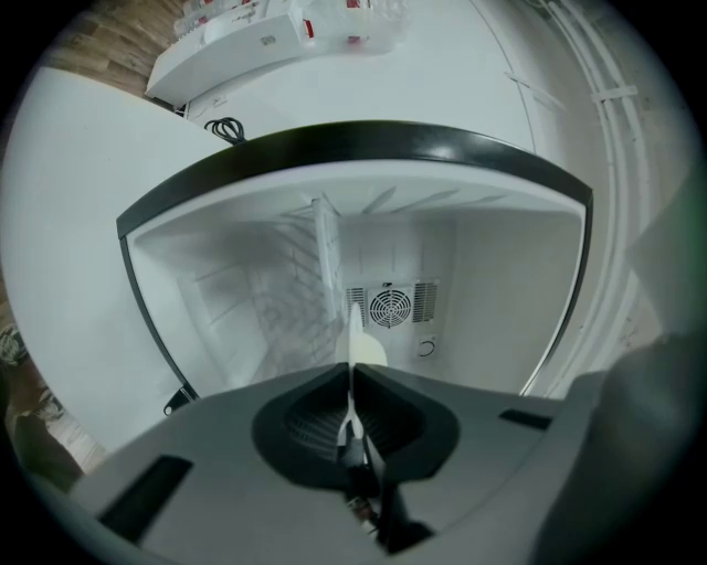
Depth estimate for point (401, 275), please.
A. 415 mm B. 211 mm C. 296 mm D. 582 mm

C.

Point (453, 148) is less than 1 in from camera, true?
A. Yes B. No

B.

